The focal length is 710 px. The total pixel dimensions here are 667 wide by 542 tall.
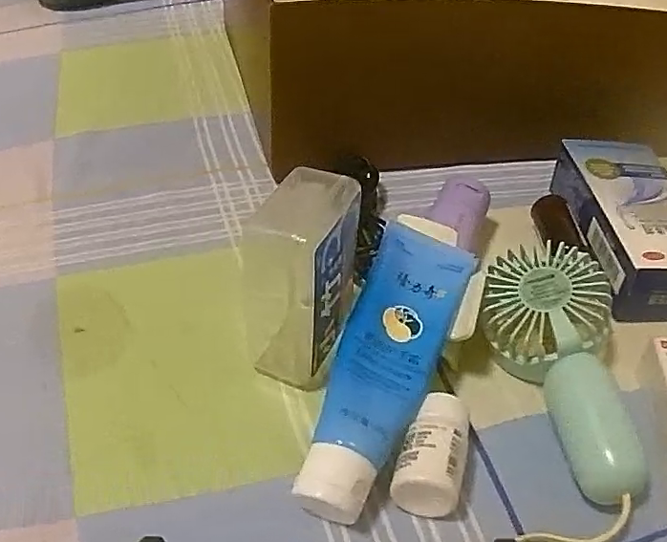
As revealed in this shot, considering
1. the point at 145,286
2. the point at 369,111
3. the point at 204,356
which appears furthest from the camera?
the point at 369,111

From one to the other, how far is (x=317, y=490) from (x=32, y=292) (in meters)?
0.197

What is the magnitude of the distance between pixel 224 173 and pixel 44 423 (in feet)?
0.671

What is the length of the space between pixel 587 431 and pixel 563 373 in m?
0.030

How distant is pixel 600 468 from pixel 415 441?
0.079m

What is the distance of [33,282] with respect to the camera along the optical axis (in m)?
0.365

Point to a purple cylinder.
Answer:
[464,212]

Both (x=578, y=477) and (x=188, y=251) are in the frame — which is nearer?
(x=578, y=477)

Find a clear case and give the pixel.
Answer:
(307,274)

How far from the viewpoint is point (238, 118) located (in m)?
0.494

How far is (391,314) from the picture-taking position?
31.2cm

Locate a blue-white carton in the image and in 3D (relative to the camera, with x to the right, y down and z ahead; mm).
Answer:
(646,241), at (165, -20, 354)

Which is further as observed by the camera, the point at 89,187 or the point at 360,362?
the point at 89,187

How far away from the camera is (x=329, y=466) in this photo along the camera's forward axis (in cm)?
26.2

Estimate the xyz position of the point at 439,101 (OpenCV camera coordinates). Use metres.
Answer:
(0.063, -0.103, 0.423)

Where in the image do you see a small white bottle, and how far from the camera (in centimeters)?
(431, 456), 26.9 centimeters

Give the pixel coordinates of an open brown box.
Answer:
[501, 77]

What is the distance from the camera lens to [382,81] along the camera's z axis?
1.324ft

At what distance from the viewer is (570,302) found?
31.2 cm

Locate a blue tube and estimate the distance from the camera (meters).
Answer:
[382,365], 0.296 meters

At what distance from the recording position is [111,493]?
275mm

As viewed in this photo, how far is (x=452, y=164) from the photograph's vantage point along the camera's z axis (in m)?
0.459

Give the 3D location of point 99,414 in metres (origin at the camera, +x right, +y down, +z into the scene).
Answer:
(-0.105, 0.062, 0.305)
